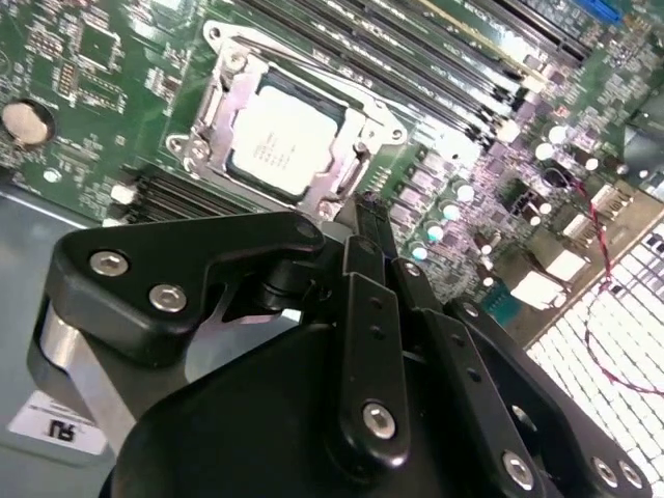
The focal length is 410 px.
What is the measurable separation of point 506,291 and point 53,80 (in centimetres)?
25.9

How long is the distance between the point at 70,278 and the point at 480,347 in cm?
9.4

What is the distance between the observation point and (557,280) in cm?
20.9

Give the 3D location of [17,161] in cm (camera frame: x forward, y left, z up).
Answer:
(20.9, 16.2, 4.4)

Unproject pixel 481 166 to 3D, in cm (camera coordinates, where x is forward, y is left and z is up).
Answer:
(20.8, -7.7, 4.1)

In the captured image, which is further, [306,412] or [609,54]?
[609,54]

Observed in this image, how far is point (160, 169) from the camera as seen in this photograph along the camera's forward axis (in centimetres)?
20.8

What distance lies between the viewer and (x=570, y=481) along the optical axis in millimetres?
78

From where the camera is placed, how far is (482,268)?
0.772 ft

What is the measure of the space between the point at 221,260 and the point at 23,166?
0.189 metres

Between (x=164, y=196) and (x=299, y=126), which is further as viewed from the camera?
(x=164, y=196)

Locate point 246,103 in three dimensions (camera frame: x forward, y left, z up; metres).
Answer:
(0.186, 0.039, 0.065)

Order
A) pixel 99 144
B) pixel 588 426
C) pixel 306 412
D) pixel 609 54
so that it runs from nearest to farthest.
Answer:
pixel 306 412 < pixel 588 426 < pixel 609 54 < pixel 99 144

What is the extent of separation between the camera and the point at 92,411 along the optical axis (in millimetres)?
70

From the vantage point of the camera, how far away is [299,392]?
71mm

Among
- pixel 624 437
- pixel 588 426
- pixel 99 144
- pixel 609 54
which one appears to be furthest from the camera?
pixel 99 144

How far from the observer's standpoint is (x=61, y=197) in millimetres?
219

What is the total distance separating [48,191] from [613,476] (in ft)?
0.849

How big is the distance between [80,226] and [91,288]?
0.596ft

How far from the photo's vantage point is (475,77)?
0.184 m

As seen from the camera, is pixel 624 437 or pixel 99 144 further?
pixel 99 144

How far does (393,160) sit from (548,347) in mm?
124

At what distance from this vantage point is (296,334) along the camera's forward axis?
0.274ft
